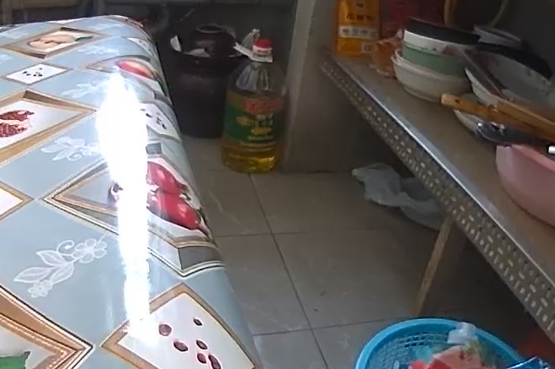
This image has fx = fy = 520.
<question>Quick one: is the oil bottle at 255,100 under 0.061 meters wide? Reply YES or NO.</question>
<answer>NO.</answer>
<question>distance camera the oil bottle at 255,100</question>
<answer>1.25 meters.</answer>
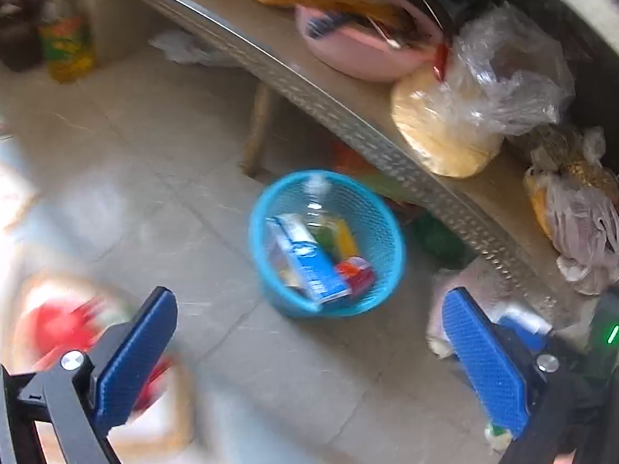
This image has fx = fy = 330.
<question>Quick one: is the blue toothpaste box at 295,243 under 0.036 meters wide? Reply YES or NO.</question>
<answer>NO.</answer>
<question>distance camera the blue toothpaste box at 295,243</question>
<answer>0.51 meters.</answer>
